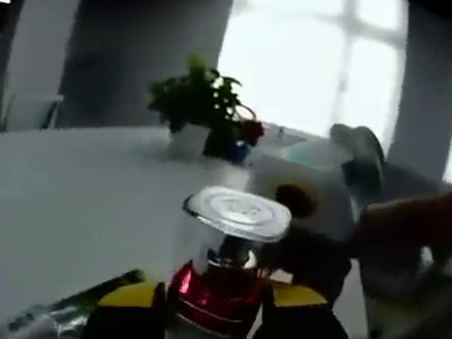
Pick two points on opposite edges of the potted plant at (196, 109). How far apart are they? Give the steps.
Real span: about 27.4 cm
Edges: (163, 80), (218, 129)
Span in pixels = sqrt((218 - 163)^2 + (129 - 80)^2) = 74 px
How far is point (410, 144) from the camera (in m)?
1.626
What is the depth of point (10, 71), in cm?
168.9
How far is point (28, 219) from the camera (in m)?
0.309
